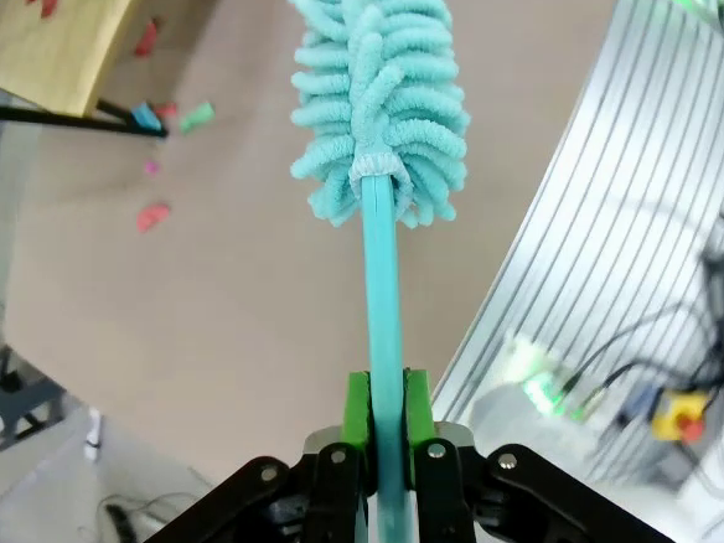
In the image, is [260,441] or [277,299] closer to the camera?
[277,299]

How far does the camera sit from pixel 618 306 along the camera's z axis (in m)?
0.600

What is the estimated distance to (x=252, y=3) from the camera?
0.425m

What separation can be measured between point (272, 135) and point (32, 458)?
2267 mm

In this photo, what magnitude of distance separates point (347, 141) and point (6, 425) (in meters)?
1.752

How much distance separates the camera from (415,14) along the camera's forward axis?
0.433ft

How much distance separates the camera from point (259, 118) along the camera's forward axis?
1.486 feet

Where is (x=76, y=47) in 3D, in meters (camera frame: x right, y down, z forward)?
(-0.241, -0.188, 0.292)

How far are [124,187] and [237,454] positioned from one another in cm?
36.3

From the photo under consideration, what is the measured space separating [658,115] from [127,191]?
739 millimetres

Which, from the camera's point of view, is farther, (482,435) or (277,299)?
(482,435)

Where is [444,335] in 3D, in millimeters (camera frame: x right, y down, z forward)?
(90, 70, 486)

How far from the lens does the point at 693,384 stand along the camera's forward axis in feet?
1.957

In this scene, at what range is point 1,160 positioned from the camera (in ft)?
4.615

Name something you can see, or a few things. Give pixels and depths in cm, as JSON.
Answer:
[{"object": "board", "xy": [58, 26], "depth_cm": 28.8}]

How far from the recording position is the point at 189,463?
550mm

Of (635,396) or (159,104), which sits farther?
(635,396)

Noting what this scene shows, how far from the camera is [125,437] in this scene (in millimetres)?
1576
